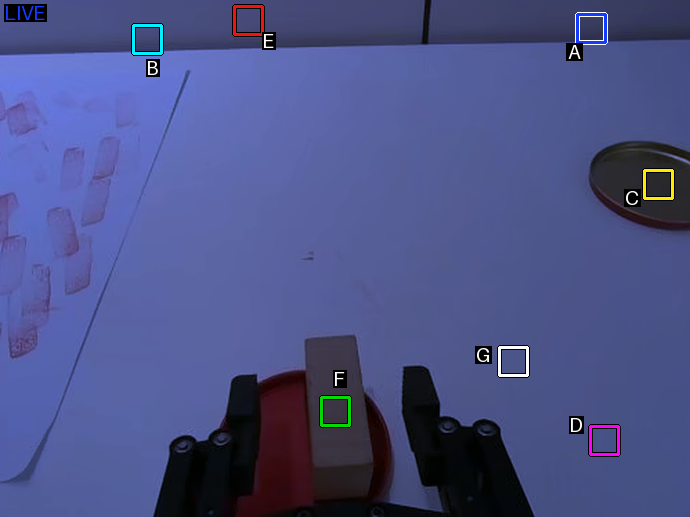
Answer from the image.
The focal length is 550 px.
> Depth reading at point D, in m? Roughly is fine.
0.21 m.
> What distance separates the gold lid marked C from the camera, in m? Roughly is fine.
0.30 m.
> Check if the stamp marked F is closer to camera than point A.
Yep.
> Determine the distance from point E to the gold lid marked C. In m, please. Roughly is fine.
0.30 m.
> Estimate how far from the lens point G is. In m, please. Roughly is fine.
0.23 m.
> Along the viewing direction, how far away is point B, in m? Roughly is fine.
0.42 m.
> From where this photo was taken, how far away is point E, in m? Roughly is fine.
0.40 m.
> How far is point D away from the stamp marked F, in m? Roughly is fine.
0.11 m.
